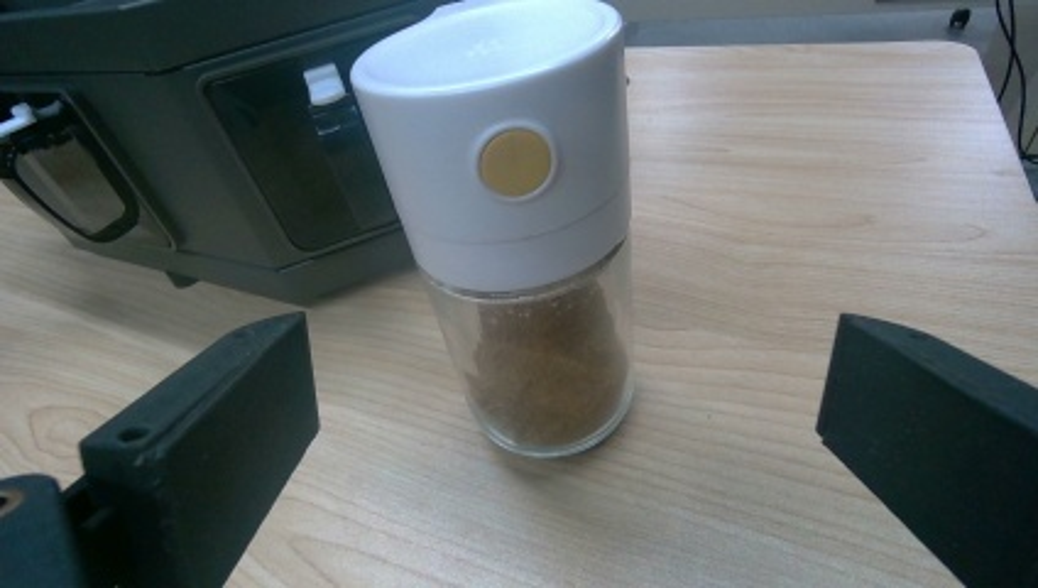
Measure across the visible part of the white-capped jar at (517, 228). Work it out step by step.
True size ≈ 5.1 cm
Edge pixels: (407, 234), (627, 223)
Apparent size = √((627 − 407)² + (234 − 223)²) = 220 px
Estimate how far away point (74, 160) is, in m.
0.233
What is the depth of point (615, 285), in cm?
13.6
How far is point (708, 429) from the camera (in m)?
0.177
